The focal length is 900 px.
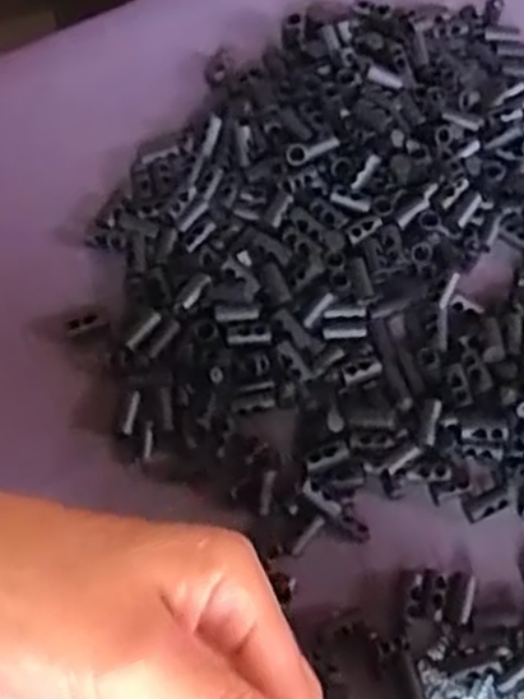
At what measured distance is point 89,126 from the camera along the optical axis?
0.417 m

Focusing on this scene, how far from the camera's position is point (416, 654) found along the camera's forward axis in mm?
334

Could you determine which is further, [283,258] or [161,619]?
[283,258]

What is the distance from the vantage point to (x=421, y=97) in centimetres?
40.7

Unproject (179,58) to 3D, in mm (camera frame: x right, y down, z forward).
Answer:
(-40, -140, 428)

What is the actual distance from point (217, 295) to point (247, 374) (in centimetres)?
3.5

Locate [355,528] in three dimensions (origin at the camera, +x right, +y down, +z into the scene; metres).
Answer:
(0.036, 0.068, 0.347)

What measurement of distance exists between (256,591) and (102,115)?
24.7 centimetres

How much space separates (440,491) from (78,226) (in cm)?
19.1

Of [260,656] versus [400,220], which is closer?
[260,656]

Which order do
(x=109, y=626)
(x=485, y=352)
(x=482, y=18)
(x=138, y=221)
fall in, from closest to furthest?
(x=109, y=626)
(x=485, y=352)
(x=138, y=221)
(x=482, y=18)

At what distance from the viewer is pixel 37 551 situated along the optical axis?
0.250 m

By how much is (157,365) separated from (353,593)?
0.385ft

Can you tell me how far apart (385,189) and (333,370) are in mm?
86

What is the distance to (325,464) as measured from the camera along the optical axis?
34.8 centimetres

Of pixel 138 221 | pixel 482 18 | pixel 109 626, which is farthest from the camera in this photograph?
pixel 482 18

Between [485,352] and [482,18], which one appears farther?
[482,18]

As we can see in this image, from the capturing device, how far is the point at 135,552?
253 mm

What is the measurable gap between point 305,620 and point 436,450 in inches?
3.17

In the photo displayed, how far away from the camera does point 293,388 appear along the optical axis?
35.9 centimetres

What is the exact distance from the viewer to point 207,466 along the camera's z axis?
0.355m

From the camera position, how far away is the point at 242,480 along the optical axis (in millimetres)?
354

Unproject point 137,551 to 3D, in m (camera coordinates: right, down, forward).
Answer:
(-0.034, 0.055, 0.253)
